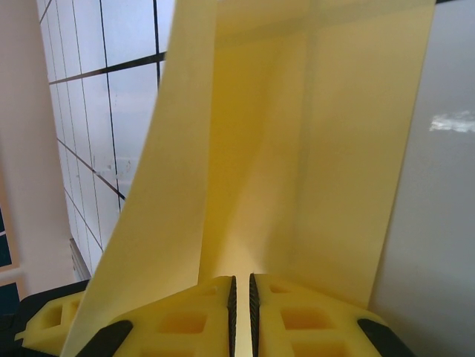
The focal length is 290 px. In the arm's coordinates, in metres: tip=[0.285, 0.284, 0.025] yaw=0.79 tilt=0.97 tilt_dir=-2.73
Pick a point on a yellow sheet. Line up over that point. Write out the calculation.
Yellow sheet: at (315, 79)
Going straight down, the gripper lands at: (274, 277)
Gap right in the image ≈ 0.019 m
Gap up in the image ≈ 0.062 m
Image right, in the arm's axes = (cos(yaw), sin(yaw)) = (cos(0.79), sin(0.79)) = (0.704, 0.710)
Image up, in the arm's axes = (-sin(yaw), cos(yaw)) = (-0.710, 0.704)
Move = gap right × image right + gap up × image up = 0.019 × (0.704, 0.710) + 0.062 × (-0.710, 0.704) = (-0.031, 0.057) m
Goal = tip + move = (0.285, 0.284) + (-0.031, 0.057) = (0.254, 0.341) m
Length of the move = √((-0.031)² + 0.057²) = 0.065 m
Lined up before the move (within 0.02 m)? 0.065 ≥ 0.02, so no
